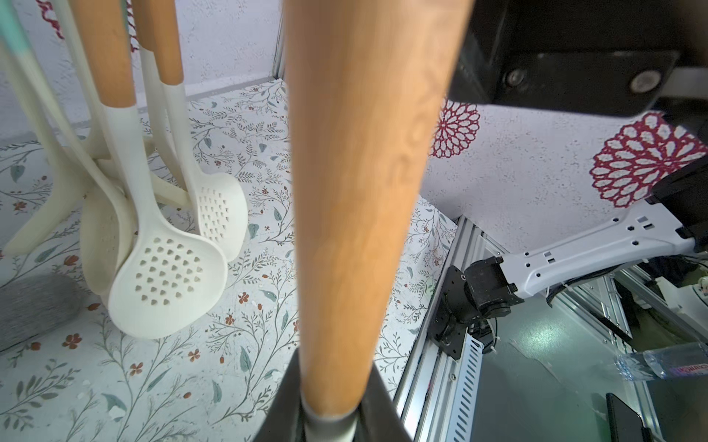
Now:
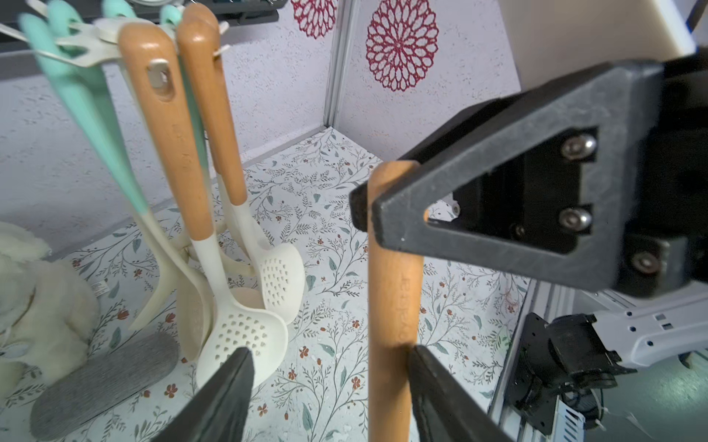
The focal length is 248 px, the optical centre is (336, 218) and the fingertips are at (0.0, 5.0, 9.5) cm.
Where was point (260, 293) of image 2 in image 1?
[194, 224]
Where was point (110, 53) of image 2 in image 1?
out of view
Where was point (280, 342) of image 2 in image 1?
[218, 279]
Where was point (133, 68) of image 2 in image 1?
out of view
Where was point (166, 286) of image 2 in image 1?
[64, 198]
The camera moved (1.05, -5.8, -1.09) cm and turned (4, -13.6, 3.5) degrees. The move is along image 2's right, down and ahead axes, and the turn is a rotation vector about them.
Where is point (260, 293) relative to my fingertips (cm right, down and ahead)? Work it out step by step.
Same point in image 1: (194, 224)
Lens distortion: small, but non-square pixels can throw off triangulation
Depth ≈ 32.7 cm
Right of the camera ≈ -10.1 cm
Down from the camera ≈ 9.2 cm
From the fingertips = (right, down, depth) - fingertips = (-10.1, 9.2, 32.7) - (0.0, 5.0, 9.5) = (-10.1, 4.2, 23.2) cm
Is that point where the fingertips would close? no
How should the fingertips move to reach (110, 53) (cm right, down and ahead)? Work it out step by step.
Same point in image 1: out of view, so can't triangulate
Depth ≈ 11.5 cm
Right of the camera ≈ -10.5 cm
Down from the camera ≈ -7.3 cm
From the fingertips = (right, down, depth) - fingertips = (-10.5, -7.3, 11.5) - (0.0, 5.0, 9.5) = (-10.5, -12.3, 2.0) cm
Is that point where the fingertips would close? no
